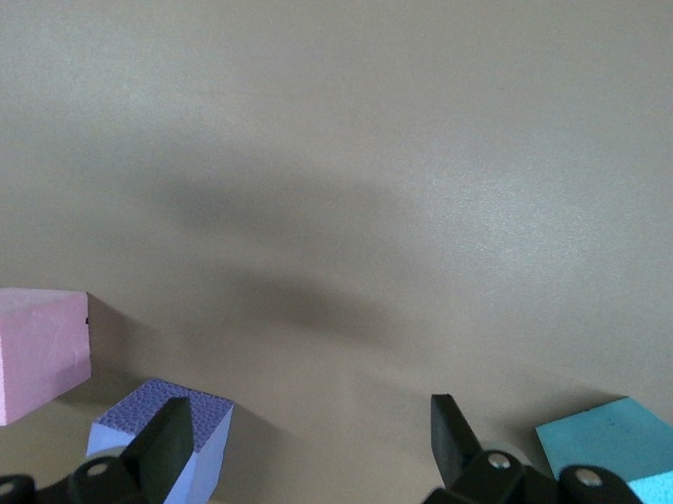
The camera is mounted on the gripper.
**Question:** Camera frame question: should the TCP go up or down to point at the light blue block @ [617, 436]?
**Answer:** down

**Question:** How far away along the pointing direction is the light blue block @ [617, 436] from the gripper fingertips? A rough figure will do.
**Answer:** 5 centimetres

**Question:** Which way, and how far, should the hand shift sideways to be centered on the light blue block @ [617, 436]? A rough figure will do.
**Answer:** 16 centimetres to the right

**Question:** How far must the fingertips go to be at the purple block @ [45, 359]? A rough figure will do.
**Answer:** 17 centimetres

